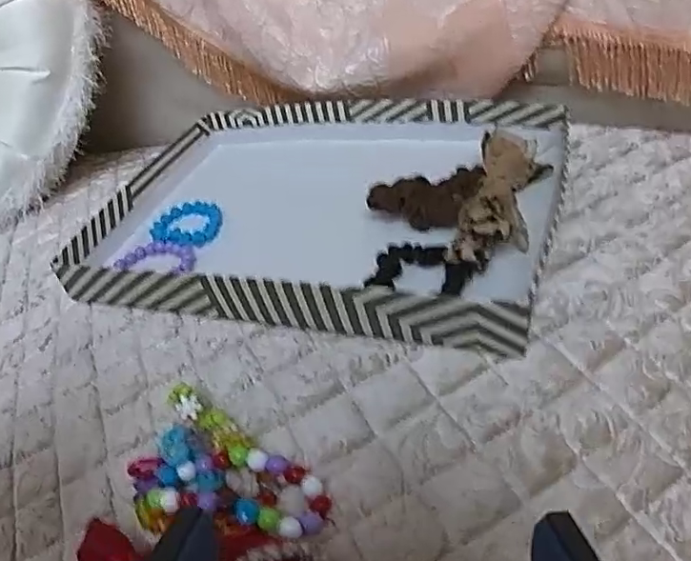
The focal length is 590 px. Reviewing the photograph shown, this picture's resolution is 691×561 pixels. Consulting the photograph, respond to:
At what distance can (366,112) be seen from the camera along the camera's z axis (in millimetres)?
475

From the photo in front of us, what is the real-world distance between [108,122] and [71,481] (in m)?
0.540

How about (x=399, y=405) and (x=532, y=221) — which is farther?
(x=532, y=221)

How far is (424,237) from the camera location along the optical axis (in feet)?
1.197

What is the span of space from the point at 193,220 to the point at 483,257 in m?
0.239

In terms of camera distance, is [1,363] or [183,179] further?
[183,179]

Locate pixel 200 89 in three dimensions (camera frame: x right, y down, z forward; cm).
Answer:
(-16.1, -21.8, 61.9)

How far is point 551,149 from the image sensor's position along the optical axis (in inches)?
16.35

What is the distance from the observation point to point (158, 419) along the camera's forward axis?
29.5 centimetres

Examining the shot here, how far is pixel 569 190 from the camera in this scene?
383 millimetres

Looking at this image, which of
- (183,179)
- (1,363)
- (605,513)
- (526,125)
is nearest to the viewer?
(605,513)

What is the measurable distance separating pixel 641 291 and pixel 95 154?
65.0cm

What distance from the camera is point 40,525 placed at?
251 mm

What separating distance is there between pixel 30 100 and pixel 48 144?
5.1 cm

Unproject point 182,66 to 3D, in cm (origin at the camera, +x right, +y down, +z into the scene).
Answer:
(-18.2, -24.5, 60.9)

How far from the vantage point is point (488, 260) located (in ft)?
1.032

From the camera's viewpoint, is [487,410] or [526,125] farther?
[526,125]

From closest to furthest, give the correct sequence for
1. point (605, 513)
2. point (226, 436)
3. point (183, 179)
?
point (605, 513) → point (226, 436) → point (183, 179)

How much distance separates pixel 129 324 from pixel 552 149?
32.7cm

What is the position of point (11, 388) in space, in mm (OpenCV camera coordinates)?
(-230, 66, 350)

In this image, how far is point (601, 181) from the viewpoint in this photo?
0.385 m

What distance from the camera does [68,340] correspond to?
37.3 cm

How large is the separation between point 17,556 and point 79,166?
53.3 cm
